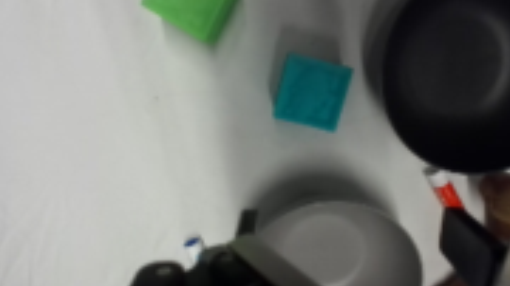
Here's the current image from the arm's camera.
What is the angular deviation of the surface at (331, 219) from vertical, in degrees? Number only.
87

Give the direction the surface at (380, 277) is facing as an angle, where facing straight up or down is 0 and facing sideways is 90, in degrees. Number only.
44

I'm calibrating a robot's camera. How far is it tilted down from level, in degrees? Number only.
78

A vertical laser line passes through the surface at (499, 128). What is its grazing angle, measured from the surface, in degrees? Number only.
36

